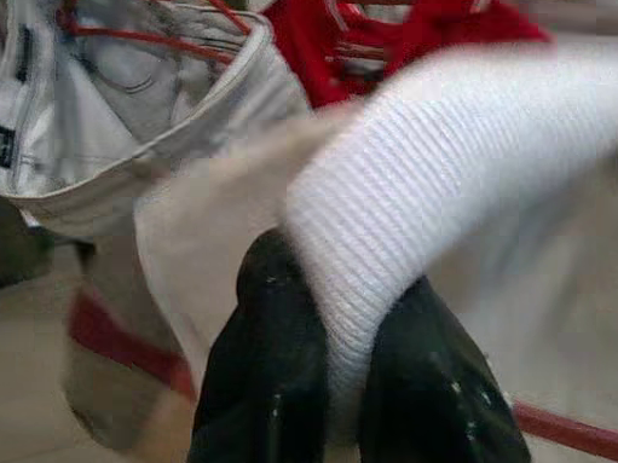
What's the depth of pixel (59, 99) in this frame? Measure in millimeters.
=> 477
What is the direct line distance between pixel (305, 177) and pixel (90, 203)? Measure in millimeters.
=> 337
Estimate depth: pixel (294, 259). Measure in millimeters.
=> 66
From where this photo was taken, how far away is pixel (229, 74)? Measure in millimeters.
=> 364
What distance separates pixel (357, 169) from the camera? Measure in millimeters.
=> 65
